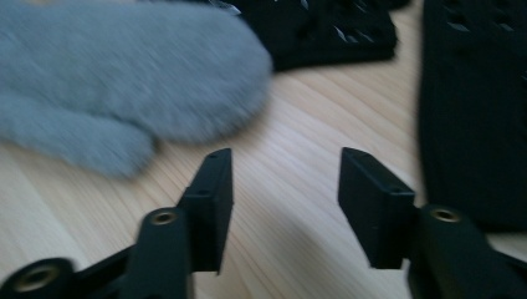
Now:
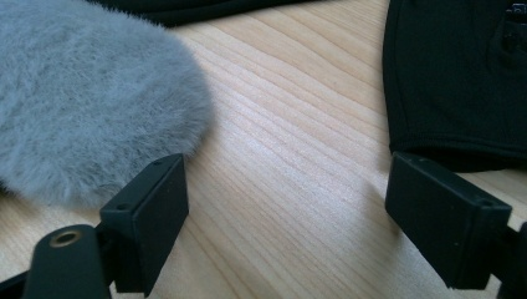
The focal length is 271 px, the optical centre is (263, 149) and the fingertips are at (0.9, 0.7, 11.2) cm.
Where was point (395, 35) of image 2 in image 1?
[430, 108]
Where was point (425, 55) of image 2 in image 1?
[457, 129]
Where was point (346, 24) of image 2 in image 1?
[382, 89]
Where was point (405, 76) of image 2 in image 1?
[440, 148]
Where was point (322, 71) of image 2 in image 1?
[362, 135]
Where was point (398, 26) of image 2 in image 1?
[432, 99]
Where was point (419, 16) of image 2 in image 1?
[450, 91]
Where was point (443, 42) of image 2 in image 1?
[471, 117]
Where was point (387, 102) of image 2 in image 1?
[425, 170]
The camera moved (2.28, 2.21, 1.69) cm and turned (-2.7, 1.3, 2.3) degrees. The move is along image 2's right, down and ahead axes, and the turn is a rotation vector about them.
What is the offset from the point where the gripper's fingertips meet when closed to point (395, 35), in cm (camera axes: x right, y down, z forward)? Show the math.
Match in image 1: (430, 108)
Lens distortion: small
Without the rotation = (430, 108) rotated by (2.7, -1.3, -2.3) degrees = (421, 89)
Parallax in y = 89 - 35 = 54 px
Pixels from centre = 89 - 149 = -60 px
Depth = (focal length * move down - pixels from centre * move ahead) / parallax = (271 * 2.21 - (-60) * 1.69) / 54 = (598.91 - (-101.4)) / 54 = 700.31 / 54 = 13.0 cm
Right of the camera = (x - centre x) * depth / focal length = (395 - 263) * 13.0 / 271 = 6.3 cm
Down from the camera = (y - centre y) * depth / focal length = (35 - 149) * 13.0 / 271 = -5.5 cm
Offset = (right, down, depth) - fingertips = (6.3, -5.5, 13.0) - (0.9, 0.7, 11.2) = (5.4, -6.2, 1.8) cm
Between the fingers? no
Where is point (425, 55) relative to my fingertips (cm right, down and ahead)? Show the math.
Match in image 1: (457, 129)
Lens distortion: small
Without the rotation = (457, 129) rotated by (2.7, -1.3, -2.3) degrees = (448, 109)
Parallax in y = 109 - 55 = 54 px
Pixels from centre = 109 - 149 = -40 px
Depth = (focal length * move down - pixels from centre * move ahead) / parallax = (271 * 2.21 - (-40) * 1.69) / 54 = (598.91 - (-67.6)) / 54 = 666.51 / 54 = 12.3 cm
Right of the camera = (x - centre x) * depth / focal length = (425 - 263) * 12.3 / 271 = 7.4 cm
Down from the camera = (y - centre y) * depth / focal length = (55 - 149) * 12.3 / 271 = -4.3 cm
Offset = (right, down, depth) - fingertips = (7.4, -4.3, 12.3) - (0.9, 0.7, 11.2) = (6.5, -5.0, 1.1) cm
Between the fingers? no
